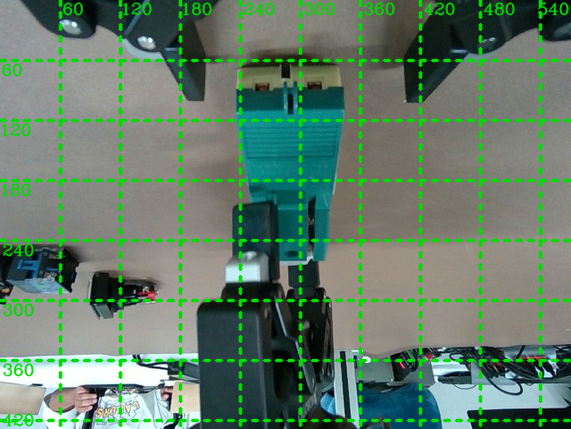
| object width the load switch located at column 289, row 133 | 1.7in |
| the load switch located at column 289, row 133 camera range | 5.6in |
